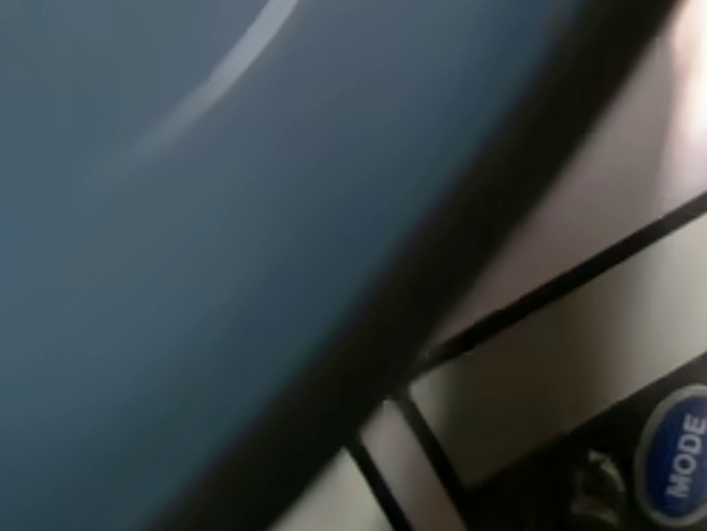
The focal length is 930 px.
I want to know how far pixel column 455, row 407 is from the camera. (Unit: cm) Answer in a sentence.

Its depth is about 10.5 cm.

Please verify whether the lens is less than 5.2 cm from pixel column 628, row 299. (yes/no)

no

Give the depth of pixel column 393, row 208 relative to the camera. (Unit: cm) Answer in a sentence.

It's 11.6 cm away.

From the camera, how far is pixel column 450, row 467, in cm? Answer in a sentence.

Pixel column 450, row 467 sits about 10.5 cm away.

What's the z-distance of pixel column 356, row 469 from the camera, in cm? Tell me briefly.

Around 10.7 cm.

